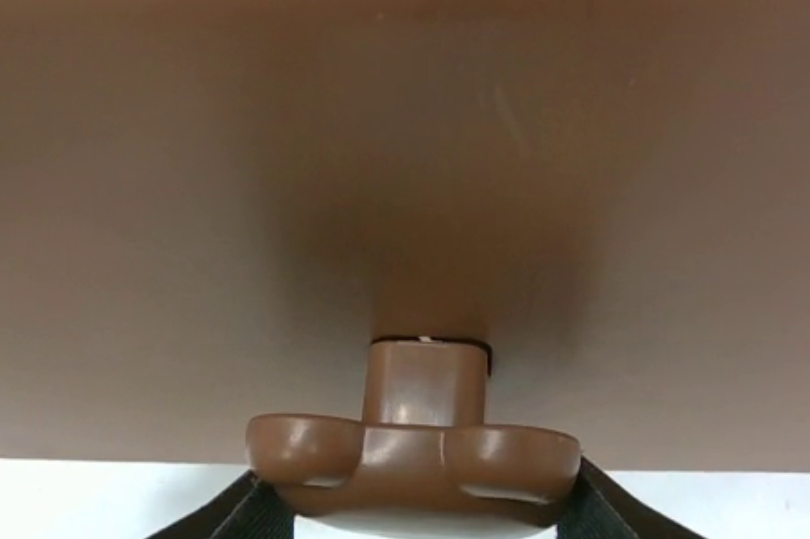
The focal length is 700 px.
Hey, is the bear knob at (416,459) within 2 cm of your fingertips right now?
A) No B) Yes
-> A)
